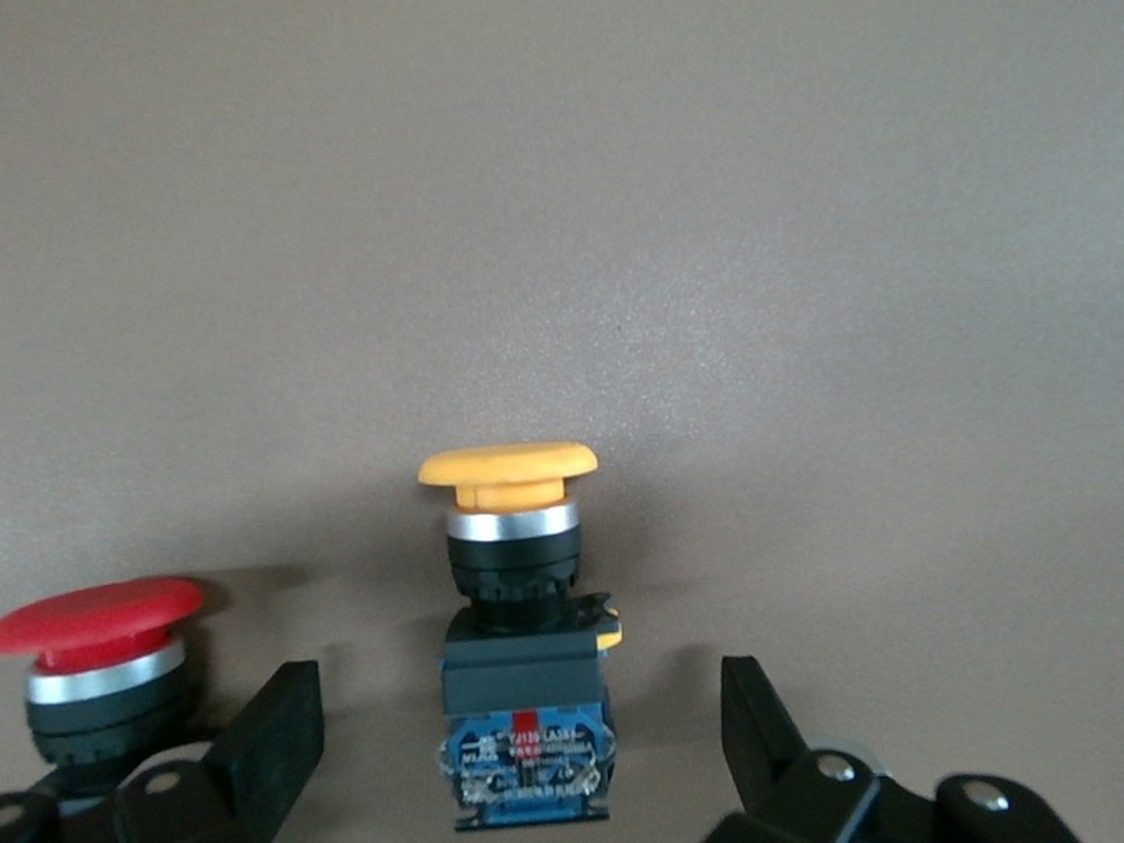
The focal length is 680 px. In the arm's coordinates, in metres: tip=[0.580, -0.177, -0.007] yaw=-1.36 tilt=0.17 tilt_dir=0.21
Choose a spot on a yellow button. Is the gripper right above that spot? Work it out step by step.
Yellow button: at (515, 580)
Going straight down, the gripper lands at: (521, 671)
Gap right in the picture ~ 0.000 m
Gap up in the picture ~ 0.025 m
Picture right, in the arm's axes = (cos(yaw), sin(yaw)) = (cos(-1.36), sin(-1.36)) = (0.209, -0.978)
Picture up, in the arm's axes = (-sin(yaw), cos(yaw)) = (0.978, 0.209)
Move = gap right * picture right + gap up * picture up = 0.000 * (0.209, -0.978) + 0.025 * (0.978, 0.209) = (0.024, 0.005) m
Goal = tip + move = (0.580, -0.177) + (0.024, 0.005) = (0.604, -0.172) m
Distance to move = sqrt(0.024**2 + 0.005**2) = 0.025 m
Lined up (within 0.02 m)? 0.025 >= 0.02, so no
